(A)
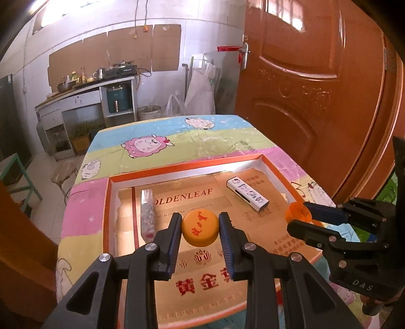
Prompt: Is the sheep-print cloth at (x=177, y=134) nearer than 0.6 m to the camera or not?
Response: Yes

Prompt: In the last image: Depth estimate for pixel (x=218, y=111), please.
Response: Somewhere near 1.511 m.

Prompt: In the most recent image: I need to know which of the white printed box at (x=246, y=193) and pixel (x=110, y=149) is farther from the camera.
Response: I think pixel (x=110, y=149).

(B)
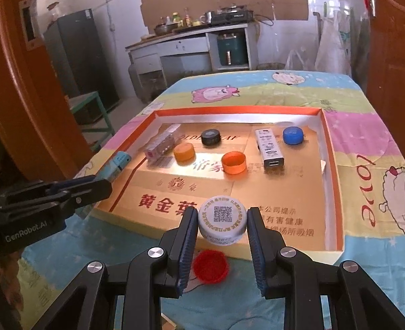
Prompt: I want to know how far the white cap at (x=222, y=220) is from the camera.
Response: It's 0.116 m away.

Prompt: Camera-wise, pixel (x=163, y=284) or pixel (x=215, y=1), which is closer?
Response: I'd say pixel (x=163, y=284).

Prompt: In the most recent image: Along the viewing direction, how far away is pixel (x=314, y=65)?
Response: Its depth is about 1.251 m.

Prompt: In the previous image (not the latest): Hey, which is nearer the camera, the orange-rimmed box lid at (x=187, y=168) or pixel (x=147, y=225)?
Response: Pixel (x=147, y=225) is closest.

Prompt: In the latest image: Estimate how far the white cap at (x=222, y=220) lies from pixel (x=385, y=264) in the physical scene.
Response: Straight line: 0.162 m.

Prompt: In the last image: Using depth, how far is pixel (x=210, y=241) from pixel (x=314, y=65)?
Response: That's roughly 1.609 m.

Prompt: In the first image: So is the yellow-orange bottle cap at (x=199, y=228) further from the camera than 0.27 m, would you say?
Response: No

